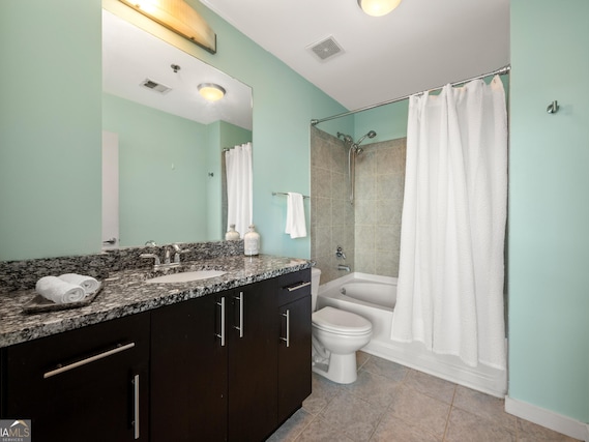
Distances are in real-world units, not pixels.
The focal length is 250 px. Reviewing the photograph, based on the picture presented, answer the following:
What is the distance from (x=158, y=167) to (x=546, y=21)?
7.27 ft

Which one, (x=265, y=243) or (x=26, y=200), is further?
(x=265, y=243)

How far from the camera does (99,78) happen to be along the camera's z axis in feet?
3.66

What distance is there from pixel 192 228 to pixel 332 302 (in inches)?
55.0

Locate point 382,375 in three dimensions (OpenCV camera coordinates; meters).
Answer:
(0.65, 1.14, 1.82)

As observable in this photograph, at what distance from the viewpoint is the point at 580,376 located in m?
1.26

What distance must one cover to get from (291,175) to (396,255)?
149cm

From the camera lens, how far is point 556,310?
1296 mm

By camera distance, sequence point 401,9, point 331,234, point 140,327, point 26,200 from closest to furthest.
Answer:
1. point 140,327
2. point 26,200
3. point 401,9
4. point 331,234

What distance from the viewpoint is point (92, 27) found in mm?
1093

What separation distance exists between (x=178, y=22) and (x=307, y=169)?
1.36 metres

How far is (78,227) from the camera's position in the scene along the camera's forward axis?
3.47 feet

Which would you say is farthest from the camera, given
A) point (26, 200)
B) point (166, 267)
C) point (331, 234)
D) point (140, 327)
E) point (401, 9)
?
point (331, 234)

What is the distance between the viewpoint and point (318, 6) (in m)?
1.48

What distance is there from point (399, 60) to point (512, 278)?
1757 mm

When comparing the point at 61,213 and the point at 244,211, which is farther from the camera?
the point at 244,211

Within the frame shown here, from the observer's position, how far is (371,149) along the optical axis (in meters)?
2.88

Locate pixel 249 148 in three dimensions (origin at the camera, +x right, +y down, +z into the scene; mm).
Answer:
(-312, -511, 1746)

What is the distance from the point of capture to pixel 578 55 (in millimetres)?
1238

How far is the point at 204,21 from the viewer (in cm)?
145

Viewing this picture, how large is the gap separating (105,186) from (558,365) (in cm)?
245

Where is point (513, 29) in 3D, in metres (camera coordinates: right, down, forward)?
(1.25, -1.09, 1.39)
